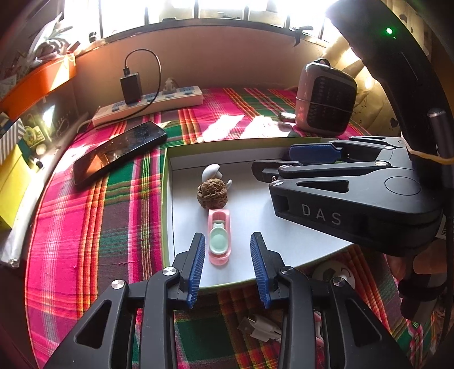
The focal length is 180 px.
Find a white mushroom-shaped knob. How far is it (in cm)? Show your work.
Pixel: (210, 172)
Endpoints: (201, 174), (219, 170)
Size in pixels = √((219 − 201)² + (174 − 170)²) = 18 px
Actual size ≈ 1.8 cm
Depth = focal length × actual size / size in pixels = 180 × 1.8 / 18 = 18.0 cm
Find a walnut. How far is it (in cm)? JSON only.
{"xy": [212, 194], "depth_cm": 15.3}
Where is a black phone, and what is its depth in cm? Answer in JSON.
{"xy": [119, 152], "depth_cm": 21.3}
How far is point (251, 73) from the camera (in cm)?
43.7
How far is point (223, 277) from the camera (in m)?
0.13
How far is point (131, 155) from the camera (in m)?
0.22
